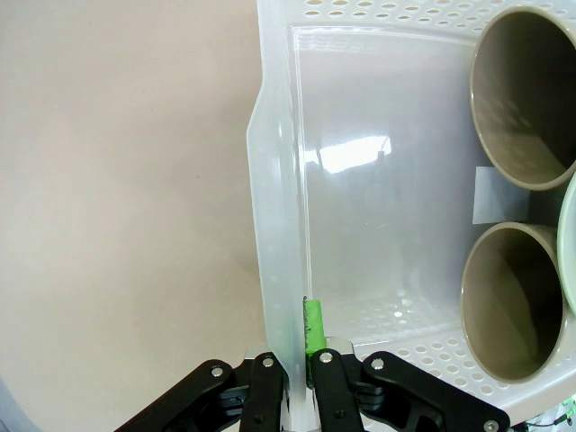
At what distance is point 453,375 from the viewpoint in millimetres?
171

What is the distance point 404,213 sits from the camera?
18.1 centimetres

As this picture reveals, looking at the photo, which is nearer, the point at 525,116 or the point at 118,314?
the point at 525,116

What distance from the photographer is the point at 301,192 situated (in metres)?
0.18

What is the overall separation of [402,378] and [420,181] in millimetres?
120

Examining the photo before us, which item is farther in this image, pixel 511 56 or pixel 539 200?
pixel 539 200

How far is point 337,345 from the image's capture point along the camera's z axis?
0.372 ft

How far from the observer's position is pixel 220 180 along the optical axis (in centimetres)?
19.7

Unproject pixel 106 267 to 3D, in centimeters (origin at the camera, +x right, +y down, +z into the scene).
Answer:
(-13.8, 3.6, 22.2)

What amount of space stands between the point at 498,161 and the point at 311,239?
11.1 cm

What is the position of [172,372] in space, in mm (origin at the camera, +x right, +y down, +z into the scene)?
(-98, 128, 245)

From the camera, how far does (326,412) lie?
7.7 cm

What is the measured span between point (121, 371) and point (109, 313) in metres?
0.07

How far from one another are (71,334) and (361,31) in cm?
33.3

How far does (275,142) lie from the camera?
92 mm

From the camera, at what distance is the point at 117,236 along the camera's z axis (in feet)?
0.70

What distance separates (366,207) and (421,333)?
10.1cm

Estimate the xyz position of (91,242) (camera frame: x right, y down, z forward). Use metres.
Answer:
(-0.149, 0.017, 0.216)

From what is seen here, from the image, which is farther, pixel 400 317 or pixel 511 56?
pixel 400 317

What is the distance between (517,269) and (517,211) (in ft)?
0.13

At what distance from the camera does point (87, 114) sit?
188 millimetres
